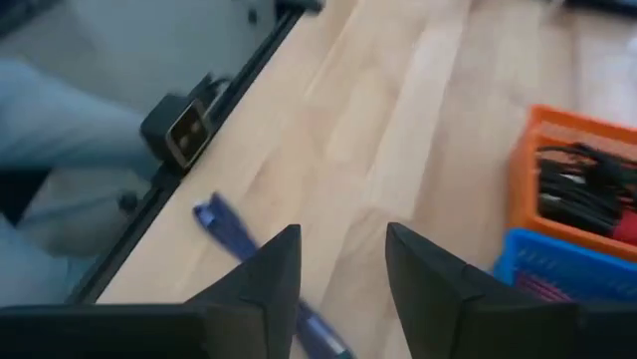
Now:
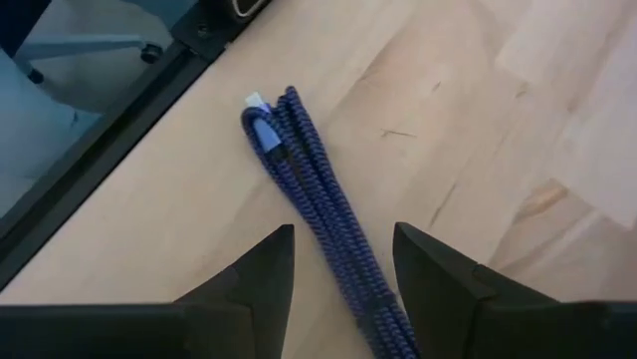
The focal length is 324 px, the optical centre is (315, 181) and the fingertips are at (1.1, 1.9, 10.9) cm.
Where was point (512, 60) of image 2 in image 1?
[333, 153]
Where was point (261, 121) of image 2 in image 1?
[203, 212]
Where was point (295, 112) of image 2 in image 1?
[219, 203]
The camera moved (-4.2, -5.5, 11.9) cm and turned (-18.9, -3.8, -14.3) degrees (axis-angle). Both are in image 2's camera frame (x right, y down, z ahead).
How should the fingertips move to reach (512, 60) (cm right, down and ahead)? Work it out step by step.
In image 1: (333, 153)
Lens distortion: small
Without the rotation = (333, 153) rotated by (18.9, 3.8, 14.3) degrees = (378, 47)
Shift in x = 378 − 512 = -134 px
Pixels from centre = 378 − 315 = 63 px
Depth = (focal length × move right − pixels from centre × move ahead) ÷ shift = (324 × (-4.2) − 63 × 11.9) ÷ (-134) = (-1360.8 − 749.7) ÷ (-134) = -2110.5 ÷ (-134) = 15.8 cm
Right of the camera ≈ 9.8 cm
Down from the camera ≈ -6.0 cm
Offset = (right, down, depth) − fingertips = (9.8, -6.0, 15.8) − (1.1, 1.9, 10.9) = (8.7, -7.9, 4.9) cm
Is that point where the fingertips would close? no
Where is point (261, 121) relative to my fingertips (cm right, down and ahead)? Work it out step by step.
In image 1: (203, 212)
Lens distortion: small
Without the rotation = (203, 212) rotated by (18.9, 3.8, 14.3) degrees = (232, 78)
Shift in y = 78 − 121 = -43 px
Pixels from centre = 78 − 181 = -103 px
Depth = (focal length × move down − pixels from centre × move ahead) ÷ shift = (324 × (-5.5) − (-103) × 11.9) ÷ (-43) = (-1782 − (-1225.7)) ÷ (-43) = -556.3 ÷ (-43) = 12.9 cm
Right of the camera = (x − centre x) × depth ÷ focal length = (261 − 315) × 12.9 ÷ 324 = -2.1 cm
Down from the camera = (y − centre y) × depth ÷ focal length = (121 − 181) × 12.9 ÷ 324 = -2.4 cm
Offset = (right, down, depth) − fingertips = (-2.1, -2.4, 12.9) − (1.1, 1.9, 10.9) = (-3.2, -4.3, 2.0) cm
Is that point where the fingertips would close? no
